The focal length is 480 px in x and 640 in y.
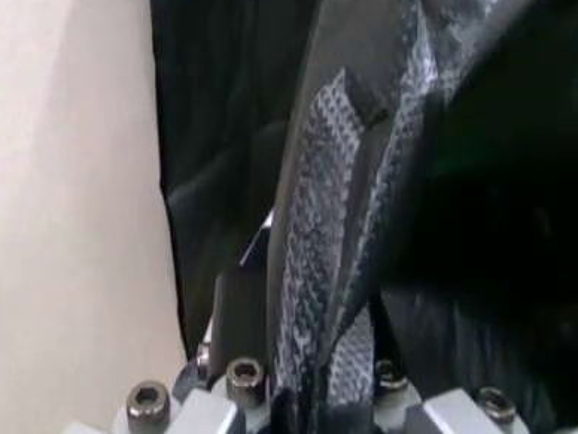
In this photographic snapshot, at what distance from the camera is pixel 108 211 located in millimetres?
375

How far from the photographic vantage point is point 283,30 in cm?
35.6

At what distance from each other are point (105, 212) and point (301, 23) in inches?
7.37

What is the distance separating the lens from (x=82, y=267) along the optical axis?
378 millimetres

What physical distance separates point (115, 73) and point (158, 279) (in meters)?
0.134

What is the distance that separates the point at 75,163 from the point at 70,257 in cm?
5.9

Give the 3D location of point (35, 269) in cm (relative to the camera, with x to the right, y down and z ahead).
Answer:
(-20.1, 3.1, 36.1)

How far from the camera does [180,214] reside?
0.319 metres

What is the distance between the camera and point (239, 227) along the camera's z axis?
37.0cm

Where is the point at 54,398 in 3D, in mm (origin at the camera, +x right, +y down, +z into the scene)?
(-204, 118, 393)

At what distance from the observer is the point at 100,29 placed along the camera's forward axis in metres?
0.335

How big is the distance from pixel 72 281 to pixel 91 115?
0.340 feet

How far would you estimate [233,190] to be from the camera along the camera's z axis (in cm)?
35.7

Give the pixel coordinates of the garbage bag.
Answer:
(367, 182)

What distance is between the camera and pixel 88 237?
0.374m
